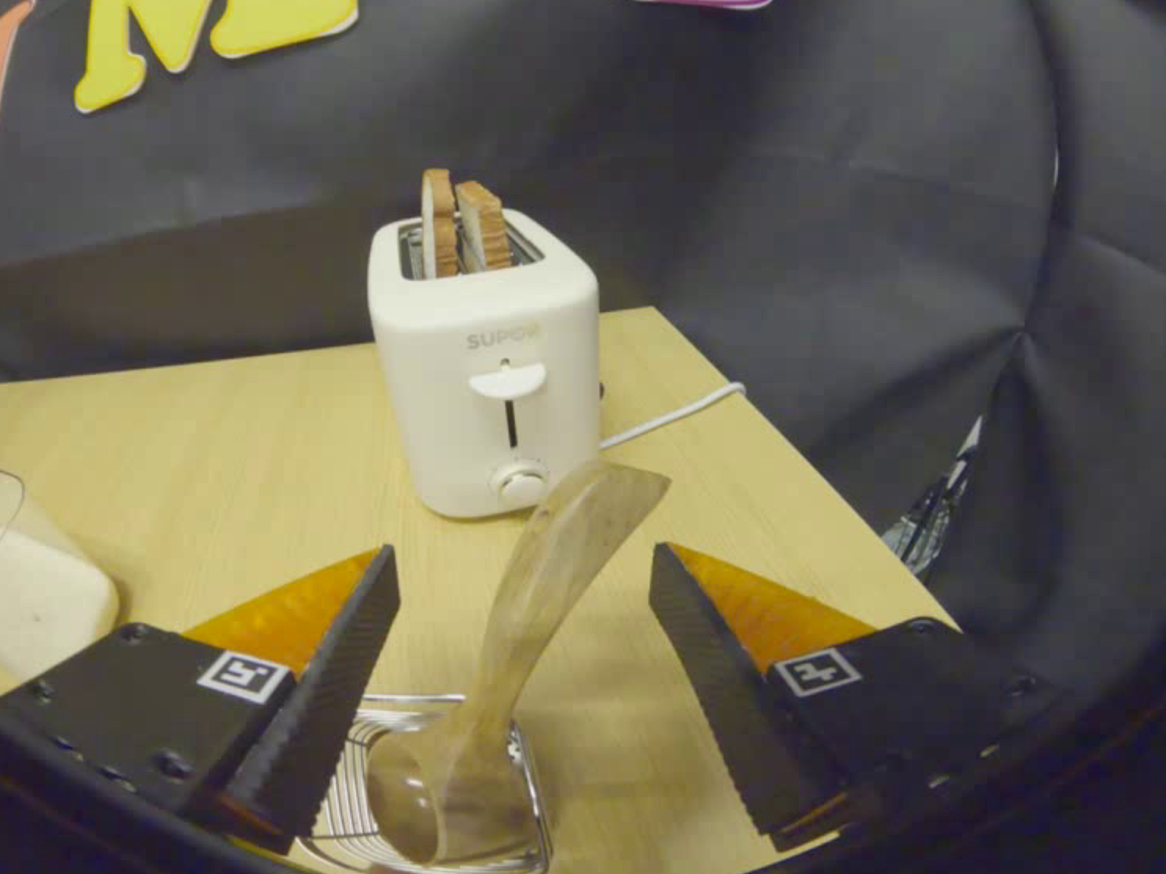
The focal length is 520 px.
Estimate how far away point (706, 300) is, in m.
0.503
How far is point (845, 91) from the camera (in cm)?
34.6
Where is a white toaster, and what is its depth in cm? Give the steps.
Position in the image: (484, 333)
Endpoints: (385, 373), (597, 355)
Span in pixels = √((597 − 385)² + (373 − 355)²) = 213 px
Actual span ≈ 11.0 cm
Distance from the camera = focal length × actual span / span in pixels = 520 × 11.0 / 213 = 26.9 cm
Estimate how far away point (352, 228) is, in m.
0.438
